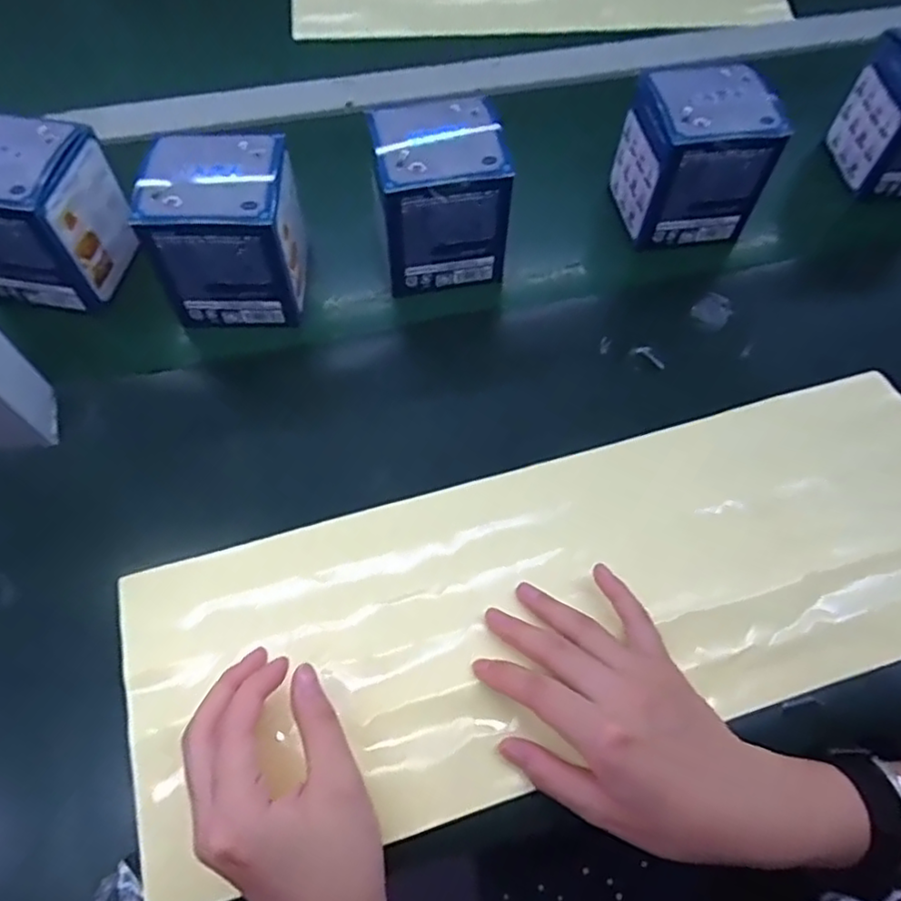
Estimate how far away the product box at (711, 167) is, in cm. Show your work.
Edges: (700, 67), (700, 244)
Actual span: about 12.8 cm
Apparent span = 244 - 67 = 177 px
Focal length: about 650 px
Depth = focal length * actual span / apparent span = 650 * 12.8 / 177 = 47.0 cm
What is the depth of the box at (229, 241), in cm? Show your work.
Edges: (218, 133), (218, 327)
Actual span: about 12.6 cm
Apparent span = 327 - 133 = 194 px
Depth = focal length * actual span / apparent span = 650 * 12.6 / 194 = 42.2 cm
